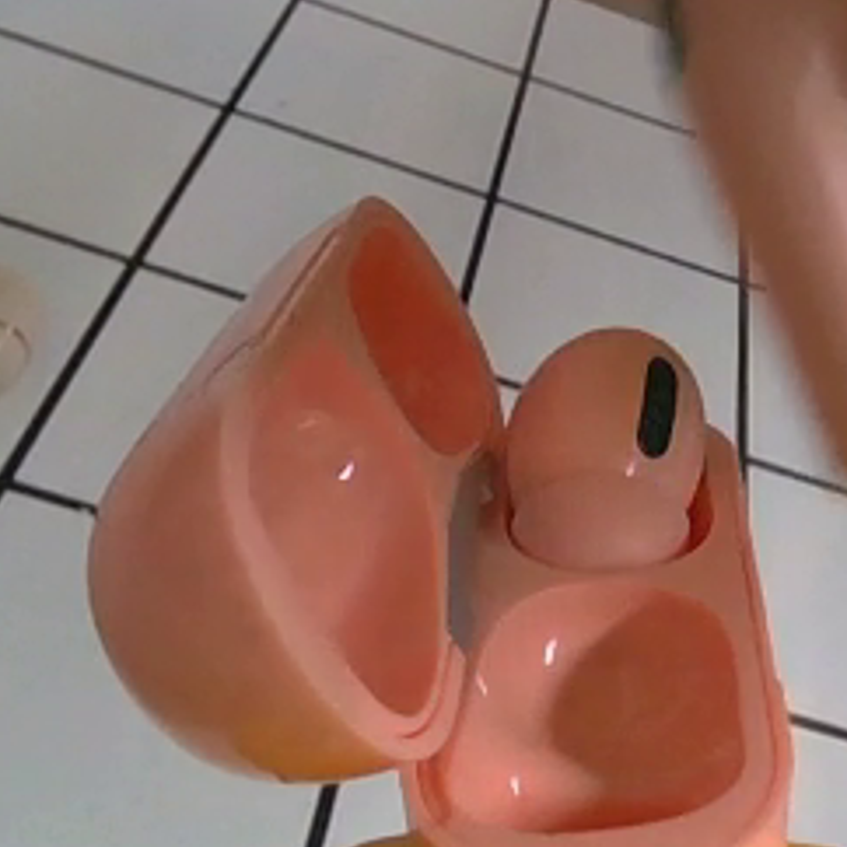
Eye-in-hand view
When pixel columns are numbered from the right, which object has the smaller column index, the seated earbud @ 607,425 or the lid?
The seated earbud.
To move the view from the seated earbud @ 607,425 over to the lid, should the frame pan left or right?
Left.
